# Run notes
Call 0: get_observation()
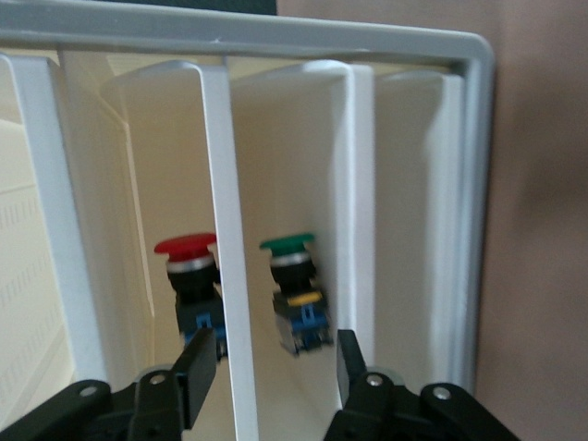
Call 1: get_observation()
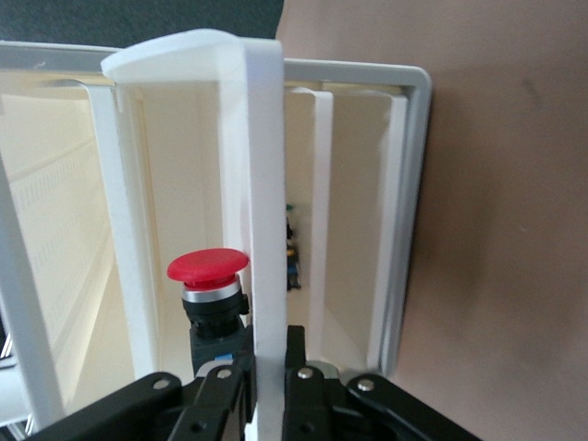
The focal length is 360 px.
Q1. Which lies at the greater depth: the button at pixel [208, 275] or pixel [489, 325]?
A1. Pixel [489, 325]

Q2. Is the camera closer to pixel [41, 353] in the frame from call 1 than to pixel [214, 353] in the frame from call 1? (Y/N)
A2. N

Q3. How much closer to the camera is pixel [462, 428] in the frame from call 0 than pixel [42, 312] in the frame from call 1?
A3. 0.143 m

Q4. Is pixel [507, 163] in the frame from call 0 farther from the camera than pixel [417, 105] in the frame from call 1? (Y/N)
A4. N

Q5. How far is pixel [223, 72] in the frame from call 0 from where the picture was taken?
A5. 0.151 m

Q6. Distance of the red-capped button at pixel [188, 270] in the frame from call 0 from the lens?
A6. 0.198 m

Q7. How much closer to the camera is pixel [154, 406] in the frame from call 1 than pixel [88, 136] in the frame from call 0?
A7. 0.067 m

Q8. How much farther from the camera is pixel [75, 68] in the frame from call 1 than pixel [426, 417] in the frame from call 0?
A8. 0.082 m

